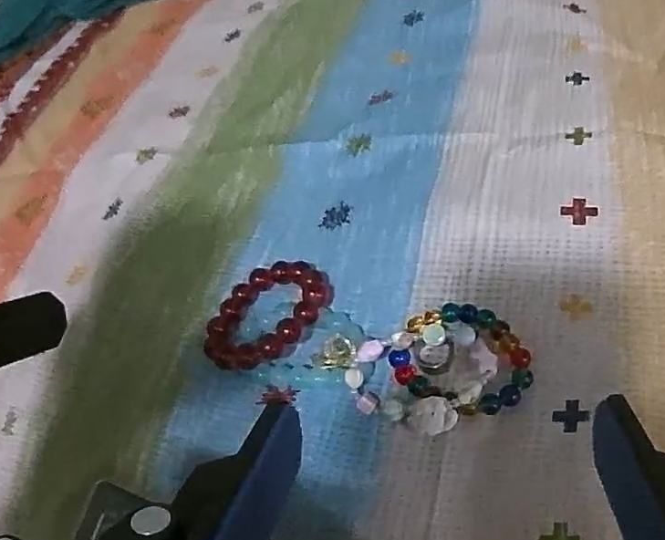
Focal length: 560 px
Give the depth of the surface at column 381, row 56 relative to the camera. 43.5 cm
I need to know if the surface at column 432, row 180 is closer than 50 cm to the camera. yep
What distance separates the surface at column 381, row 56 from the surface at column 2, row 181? 42.3 cm
